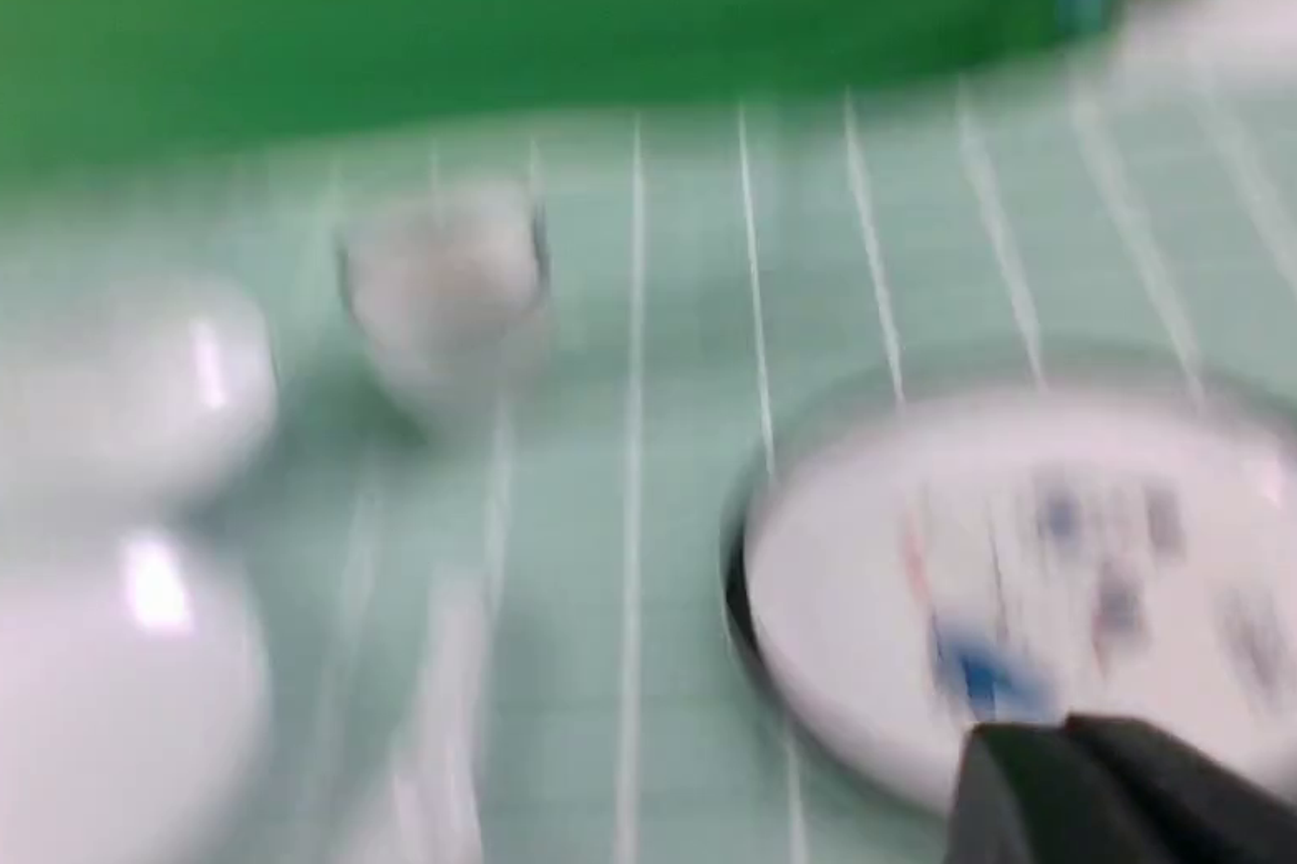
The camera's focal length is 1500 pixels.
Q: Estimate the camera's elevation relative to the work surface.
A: 36.9 cm.
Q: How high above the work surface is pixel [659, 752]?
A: 0.0 cm.
